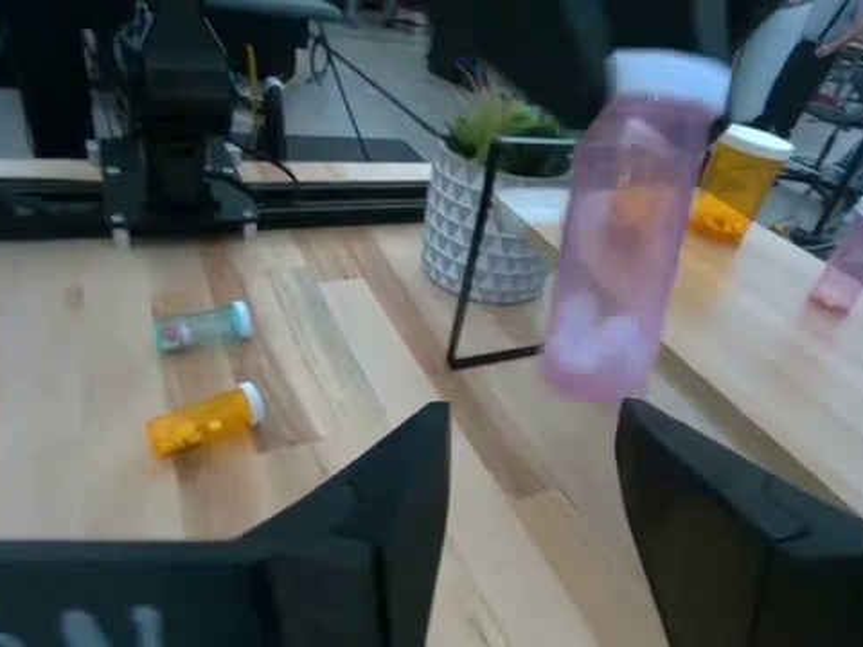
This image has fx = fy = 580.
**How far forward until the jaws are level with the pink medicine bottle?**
~10 millimetres

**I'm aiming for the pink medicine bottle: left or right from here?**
Right

